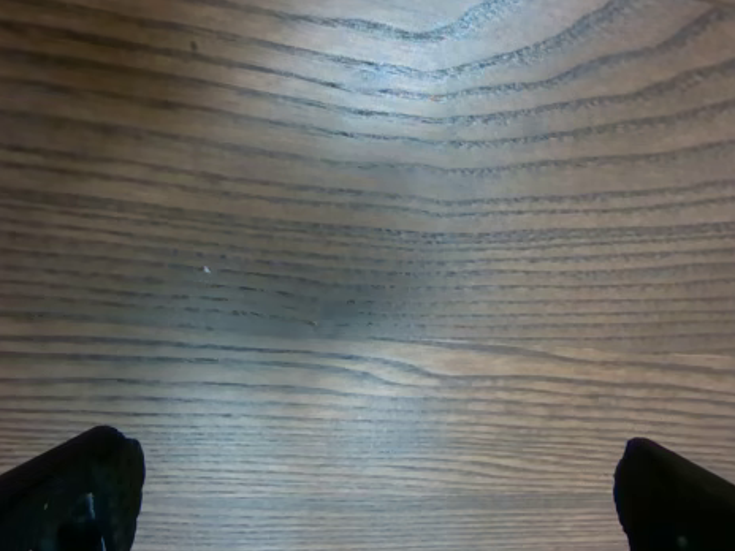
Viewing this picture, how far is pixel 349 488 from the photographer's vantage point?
0.203 m

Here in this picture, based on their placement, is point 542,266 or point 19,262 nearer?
point 19,262

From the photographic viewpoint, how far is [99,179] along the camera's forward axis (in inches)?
5.64

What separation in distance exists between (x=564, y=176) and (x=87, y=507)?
0.154 meters

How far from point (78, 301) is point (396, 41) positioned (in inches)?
4.75

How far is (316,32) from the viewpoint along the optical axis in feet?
0.452

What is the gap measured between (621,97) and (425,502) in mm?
169

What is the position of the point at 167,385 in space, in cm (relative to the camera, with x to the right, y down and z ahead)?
(-6.7, 3.7, 17.2)

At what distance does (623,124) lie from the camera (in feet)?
0.531

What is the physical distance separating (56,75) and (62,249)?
4.8 cm

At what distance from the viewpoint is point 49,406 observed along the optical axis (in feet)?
0.549

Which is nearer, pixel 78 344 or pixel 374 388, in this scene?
pixel 78 344

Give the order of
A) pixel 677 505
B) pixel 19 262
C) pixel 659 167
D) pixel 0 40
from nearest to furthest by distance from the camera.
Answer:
pixel 677 505 → pixel 0 40 → pixel 19 262 → pixel 659 167

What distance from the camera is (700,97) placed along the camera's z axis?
0.533 feet

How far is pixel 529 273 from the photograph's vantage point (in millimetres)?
178

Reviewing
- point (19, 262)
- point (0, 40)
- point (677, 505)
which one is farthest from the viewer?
point (19, 262)

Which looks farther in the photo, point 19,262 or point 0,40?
point 19,262

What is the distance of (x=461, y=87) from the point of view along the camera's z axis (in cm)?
14.9

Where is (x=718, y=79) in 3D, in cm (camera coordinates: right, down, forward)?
(11.2, -6.2, 16.1)

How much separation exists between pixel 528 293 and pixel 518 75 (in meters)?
0.073

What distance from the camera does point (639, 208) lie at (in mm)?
175

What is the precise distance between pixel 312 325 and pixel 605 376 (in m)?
0.119

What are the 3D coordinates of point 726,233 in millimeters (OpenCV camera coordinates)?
(131, -15, 185)
